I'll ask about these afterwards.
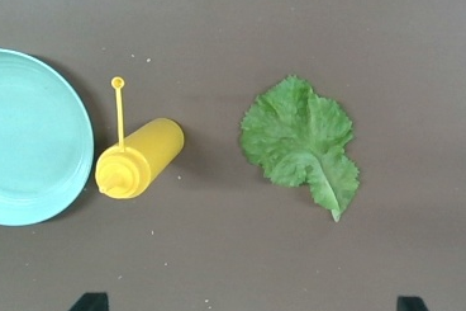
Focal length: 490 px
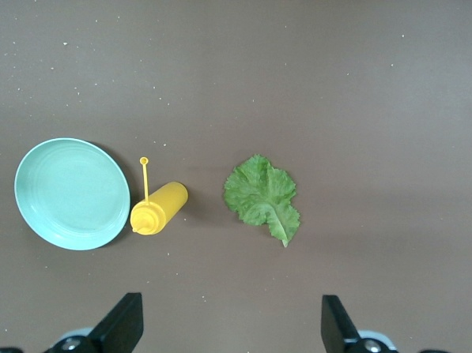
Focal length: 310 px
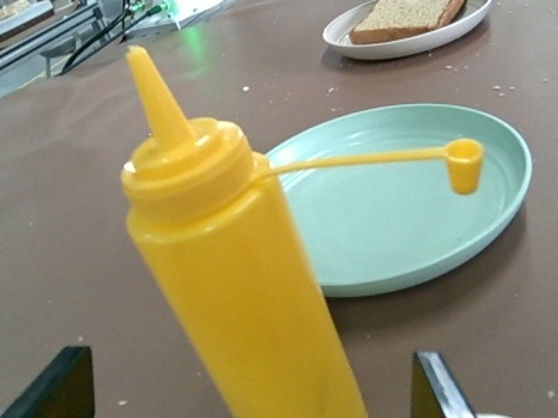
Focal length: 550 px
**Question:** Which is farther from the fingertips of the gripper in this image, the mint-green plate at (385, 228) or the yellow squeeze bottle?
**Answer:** mint-green plate

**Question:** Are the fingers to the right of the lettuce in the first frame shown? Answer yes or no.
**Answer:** No.

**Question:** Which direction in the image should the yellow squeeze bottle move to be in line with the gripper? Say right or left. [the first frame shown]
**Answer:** right

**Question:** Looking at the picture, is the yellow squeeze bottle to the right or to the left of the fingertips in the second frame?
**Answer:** left

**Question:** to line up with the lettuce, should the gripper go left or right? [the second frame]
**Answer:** right

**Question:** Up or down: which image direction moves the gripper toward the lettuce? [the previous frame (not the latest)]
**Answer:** up

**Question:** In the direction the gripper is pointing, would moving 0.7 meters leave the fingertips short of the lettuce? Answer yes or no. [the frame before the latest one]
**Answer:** No.

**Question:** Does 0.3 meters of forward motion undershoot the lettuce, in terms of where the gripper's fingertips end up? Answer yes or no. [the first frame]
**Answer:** Yes.

